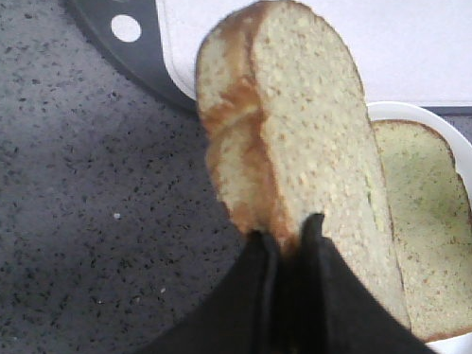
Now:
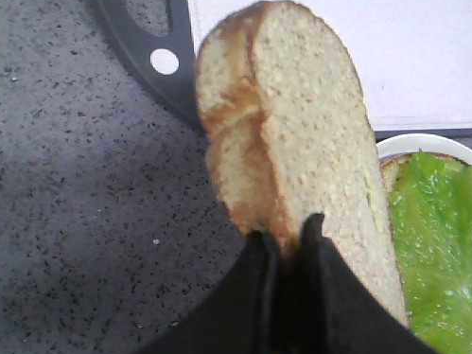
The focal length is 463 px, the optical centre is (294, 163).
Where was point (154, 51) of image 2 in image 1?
[115, 17]
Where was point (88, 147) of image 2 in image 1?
[43, 116]
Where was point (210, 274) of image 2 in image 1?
[174, 249]
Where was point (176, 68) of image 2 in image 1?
[138, 36]
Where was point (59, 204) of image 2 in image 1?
[12, 176]
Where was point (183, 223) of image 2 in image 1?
[145, 197]
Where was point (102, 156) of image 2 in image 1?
[59, 126]
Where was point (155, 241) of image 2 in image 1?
[116, 215]
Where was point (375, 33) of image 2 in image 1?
[348, 8]
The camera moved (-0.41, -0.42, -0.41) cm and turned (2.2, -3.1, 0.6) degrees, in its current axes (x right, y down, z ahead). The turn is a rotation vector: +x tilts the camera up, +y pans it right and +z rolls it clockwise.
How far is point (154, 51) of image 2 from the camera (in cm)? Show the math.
Match in image 1: (115, 17)
Lens distortion: small
With the camera's turn undone = (115, 17) rotated by (-2.2, 3.1, -0.6) degrees = (144, 41)
Shift in x = 144 - 154 = -10 px
Pixels from centre = 144 - 294 = -150 px
Depth = (focal length * move right - pixels from centre * move ahead) / shift = (463 * (-0.41) - (-150) * (-0.41)) / (-10) = (-189.83 - 61.5) / (-10) = -251.33 / (-10) = 25.1 cm
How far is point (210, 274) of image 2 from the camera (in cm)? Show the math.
Match in image 1: (174, 249)
Lens distortion: small
With the camera's turn undone = (174, 249) rotated by (-2.2, 3.1, -0.6) degrees = (201, 267)
Shift in x = 201 - 210 = -9 px, too small to triangulate
Estimated depth ≈ 24.5 cm
